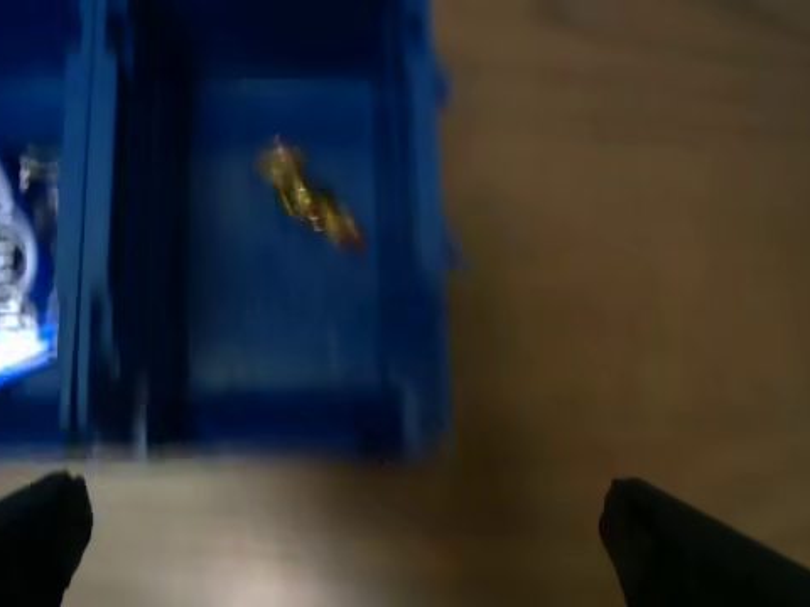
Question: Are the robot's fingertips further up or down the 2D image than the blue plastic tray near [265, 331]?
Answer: Down

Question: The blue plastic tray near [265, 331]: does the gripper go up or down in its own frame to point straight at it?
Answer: Down

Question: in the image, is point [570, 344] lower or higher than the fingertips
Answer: Higher

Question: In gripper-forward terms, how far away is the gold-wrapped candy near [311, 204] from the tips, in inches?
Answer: 5.9 in

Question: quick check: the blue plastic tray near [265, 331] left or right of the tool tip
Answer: Left

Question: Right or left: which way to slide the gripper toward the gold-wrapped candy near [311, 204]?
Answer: Left

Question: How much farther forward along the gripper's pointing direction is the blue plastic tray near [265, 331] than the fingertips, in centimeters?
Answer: 12.1 cm

